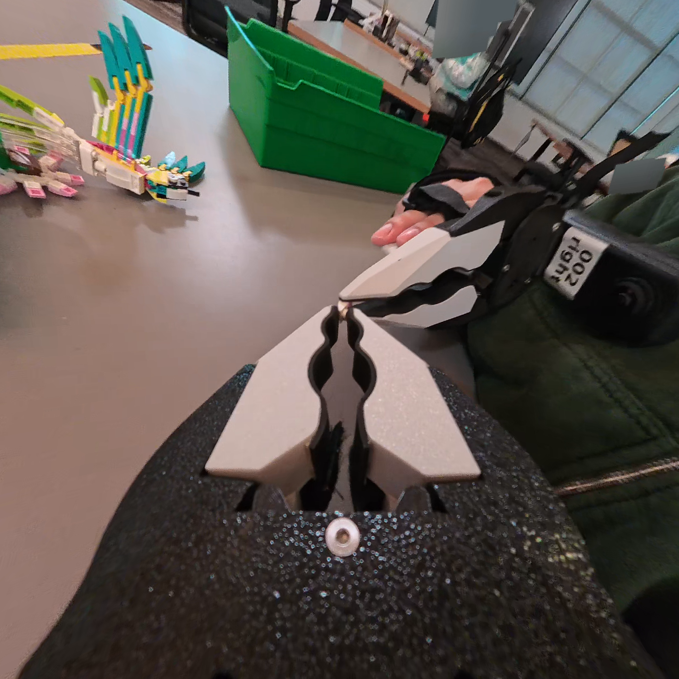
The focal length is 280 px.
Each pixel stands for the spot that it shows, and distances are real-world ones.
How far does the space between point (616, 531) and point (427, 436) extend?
0.489 feet

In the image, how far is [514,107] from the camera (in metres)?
4.662

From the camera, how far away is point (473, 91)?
225.8 centimetres

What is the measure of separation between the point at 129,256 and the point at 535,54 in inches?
243.73

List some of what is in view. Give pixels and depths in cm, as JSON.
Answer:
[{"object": "bare table", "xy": [154, 330], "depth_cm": 19.3}, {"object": "colourful lego bird", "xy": [125, 161], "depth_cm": 23.7}, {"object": "green bin", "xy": [330, 121], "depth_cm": 35.3}]

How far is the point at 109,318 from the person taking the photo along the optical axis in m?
0.186

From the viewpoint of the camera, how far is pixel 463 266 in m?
0.167

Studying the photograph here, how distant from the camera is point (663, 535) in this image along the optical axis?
12.5 cm

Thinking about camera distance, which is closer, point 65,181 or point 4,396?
point 4,396

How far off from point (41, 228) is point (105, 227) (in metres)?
0.036

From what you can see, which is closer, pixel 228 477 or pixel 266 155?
pixel 228 477

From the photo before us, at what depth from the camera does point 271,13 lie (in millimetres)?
1529

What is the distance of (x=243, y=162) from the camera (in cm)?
36.8

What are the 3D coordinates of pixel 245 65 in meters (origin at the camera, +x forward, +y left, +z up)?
(0.354, 0.116, 0.340)

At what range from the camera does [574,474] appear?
0.165 meters

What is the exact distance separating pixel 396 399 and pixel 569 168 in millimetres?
3594

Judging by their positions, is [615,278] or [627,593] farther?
[615,278]

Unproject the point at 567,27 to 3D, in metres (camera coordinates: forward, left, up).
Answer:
(4.144, -3.310, 4.540)
